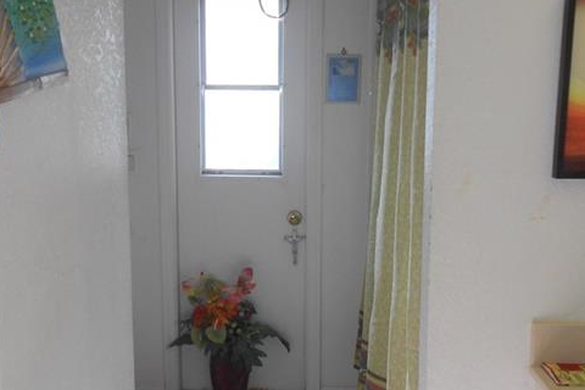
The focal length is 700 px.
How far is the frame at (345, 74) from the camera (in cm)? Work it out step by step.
Edge pixels: (344, 51), (342, 103)
Real size: about 22.6 cm
Size in the image = sqrt((344 - 342)^2 + (103 - 51)^2) = 52 px
Depth = focal length * real size / size in the image = 700 * 22.6 / 52 = 304.2 cm
